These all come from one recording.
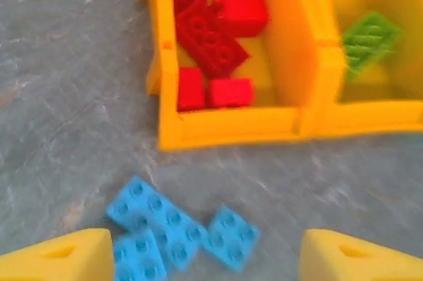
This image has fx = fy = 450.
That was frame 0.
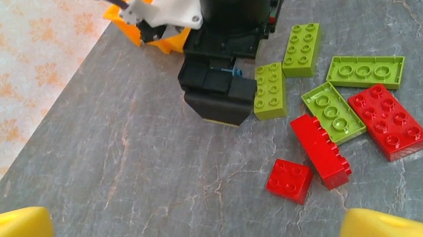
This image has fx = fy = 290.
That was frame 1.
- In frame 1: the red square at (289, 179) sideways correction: 8.5 centimeters to the right
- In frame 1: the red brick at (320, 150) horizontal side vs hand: Right
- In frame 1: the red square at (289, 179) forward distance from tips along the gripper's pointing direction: 14.4 centimeters
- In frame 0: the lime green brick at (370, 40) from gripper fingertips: 33.5 centimeters
